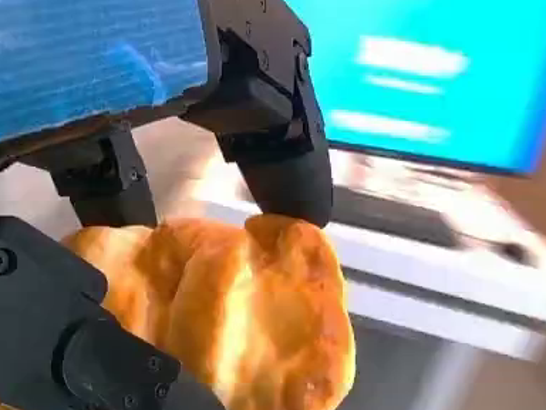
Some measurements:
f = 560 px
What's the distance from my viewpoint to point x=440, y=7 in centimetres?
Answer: It's roughly 100 cm from the lens.
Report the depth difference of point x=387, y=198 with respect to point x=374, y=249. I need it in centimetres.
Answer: Point x=387, y=198 is farther by 22 cm.
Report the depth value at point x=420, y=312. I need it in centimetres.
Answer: Around 99 cm.
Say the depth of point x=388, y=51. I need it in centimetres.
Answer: It's about 101 cm away.
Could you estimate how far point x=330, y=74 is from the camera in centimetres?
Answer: Somewhere near 102 cm.
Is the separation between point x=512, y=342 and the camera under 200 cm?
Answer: Yes.
